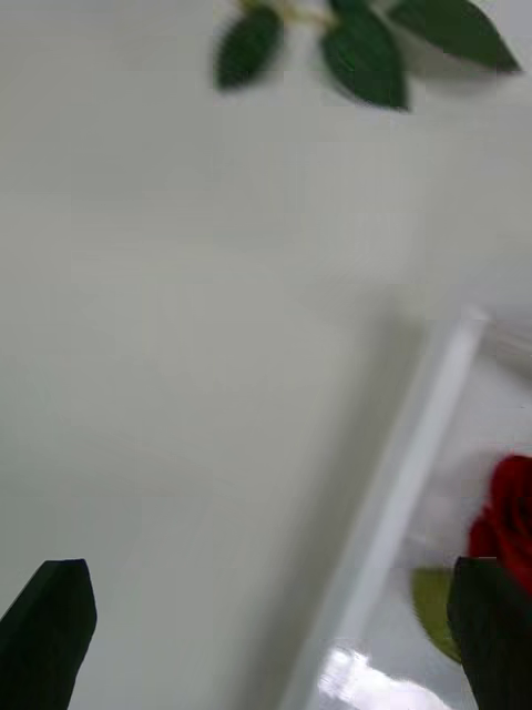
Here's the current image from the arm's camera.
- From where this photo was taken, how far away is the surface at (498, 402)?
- Its depth is about 223 mm.
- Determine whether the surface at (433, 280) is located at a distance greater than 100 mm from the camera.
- yes
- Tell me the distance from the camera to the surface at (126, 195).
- It's about 226 mm away.
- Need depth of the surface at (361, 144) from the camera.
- Maybe 225 mm.
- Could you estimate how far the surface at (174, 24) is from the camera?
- It's roughly 223 mm from the lens.
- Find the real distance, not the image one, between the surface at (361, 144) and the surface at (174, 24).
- Around 115 mm.
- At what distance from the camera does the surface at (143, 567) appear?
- I'd estimate 234 mm.
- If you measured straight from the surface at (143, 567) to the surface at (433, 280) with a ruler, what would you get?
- Around 218 mm.
